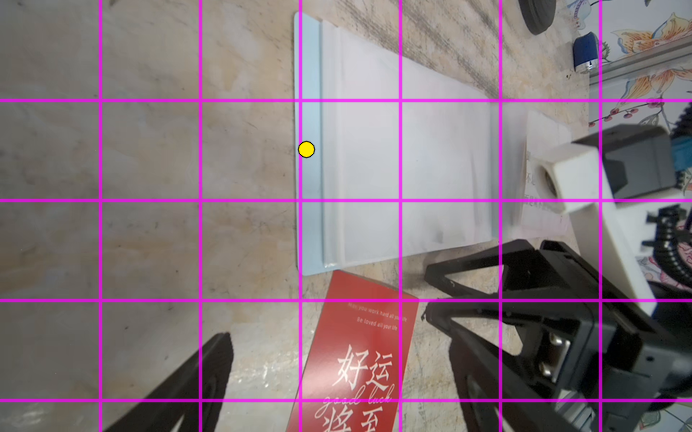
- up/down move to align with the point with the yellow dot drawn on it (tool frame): Up: 5 cm
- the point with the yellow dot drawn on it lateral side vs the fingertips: Left
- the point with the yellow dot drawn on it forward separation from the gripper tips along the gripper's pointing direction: 8 cm
